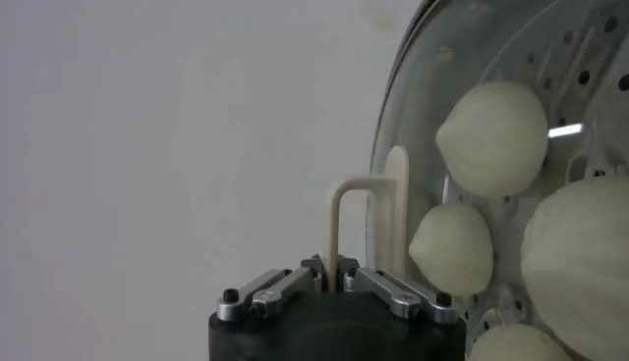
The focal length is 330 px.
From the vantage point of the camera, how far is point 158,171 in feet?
1.71

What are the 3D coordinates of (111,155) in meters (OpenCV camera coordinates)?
(-0.327, -0.049, 0.518)

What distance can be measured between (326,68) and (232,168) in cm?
22.8

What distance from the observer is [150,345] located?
50.1 centimetres

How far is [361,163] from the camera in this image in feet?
1.77

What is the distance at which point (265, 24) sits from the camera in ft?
1.76

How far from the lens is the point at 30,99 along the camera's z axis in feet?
1.68

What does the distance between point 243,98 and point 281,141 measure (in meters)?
0.09

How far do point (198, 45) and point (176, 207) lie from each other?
26.6 centimetres

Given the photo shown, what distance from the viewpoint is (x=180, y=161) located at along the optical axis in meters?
0.52

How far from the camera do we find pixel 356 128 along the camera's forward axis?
538 millimetres

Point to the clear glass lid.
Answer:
(407, 128)

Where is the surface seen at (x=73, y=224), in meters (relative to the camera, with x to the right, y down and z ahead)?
(-0.384, 0.061, 0.511)

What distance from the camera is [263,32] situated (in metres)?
0.54

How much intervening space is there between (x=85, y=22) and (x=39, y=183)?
0.27 metres
